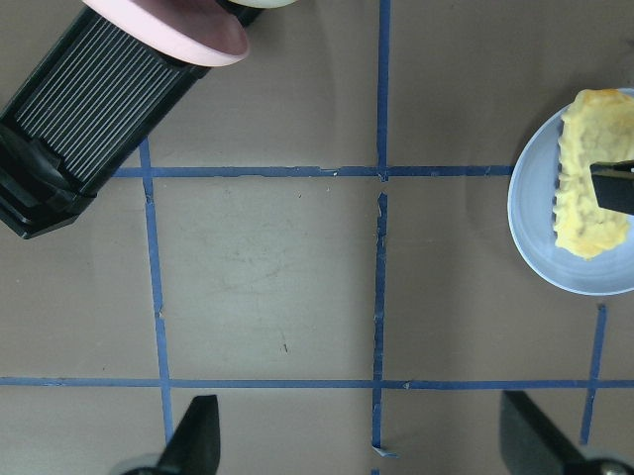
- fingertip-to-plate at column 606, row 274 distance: 42.7 cm
